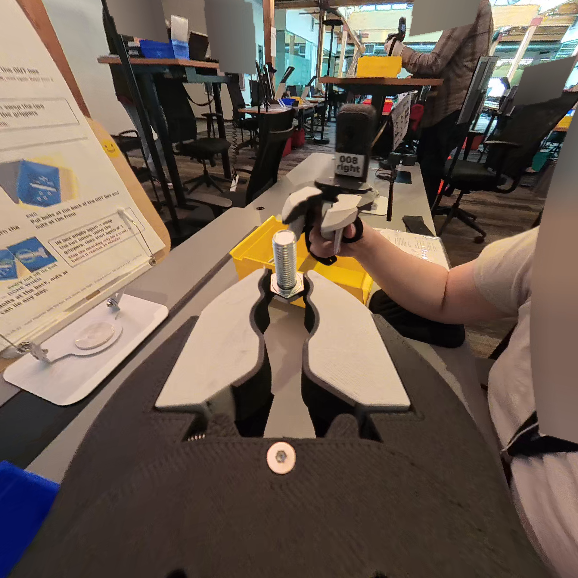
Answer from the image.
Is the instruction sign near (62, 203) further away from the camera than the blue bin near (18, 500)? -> yep
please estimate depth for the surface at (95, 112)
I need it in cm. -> 390.0 centimetres
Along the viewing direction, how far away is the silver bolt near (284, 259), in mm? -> 99 millimetres
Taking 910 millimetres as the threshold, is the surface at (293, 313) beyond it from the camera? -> nope
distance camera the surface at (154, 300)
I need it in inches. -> 21.3 inches
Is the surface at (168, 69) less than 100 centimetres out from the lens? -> nope
